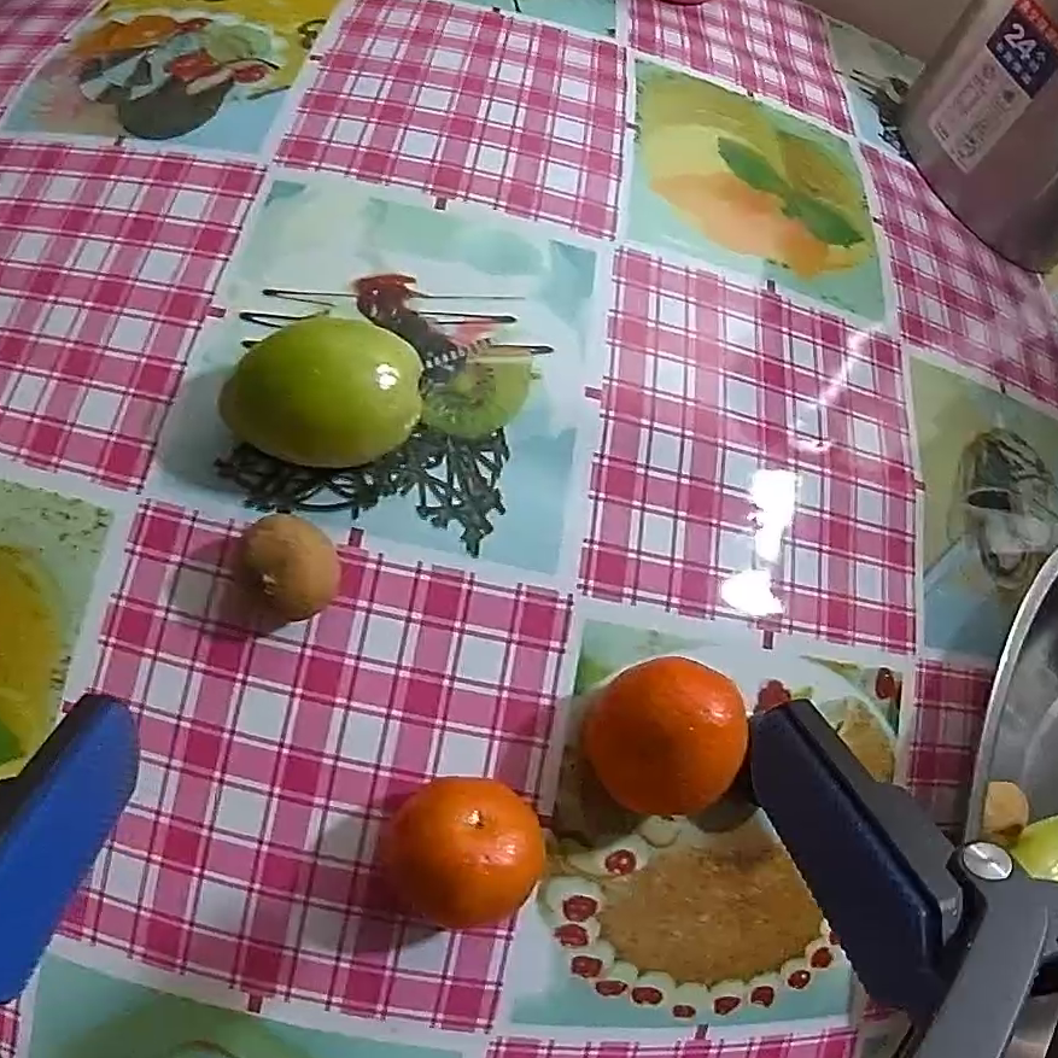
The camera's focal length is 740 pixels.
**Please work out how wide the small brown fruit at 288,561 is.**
It measures about 2.6 cm.

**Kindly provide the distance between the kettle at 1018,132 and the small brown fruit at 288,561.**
About 35.2 cm.

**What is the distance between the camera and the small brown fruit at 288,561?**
Roughly 17.0 cm.

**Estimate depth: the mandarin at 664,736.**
Depth: 15.6 cm.

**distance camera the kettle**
23.0 cm from the camera.

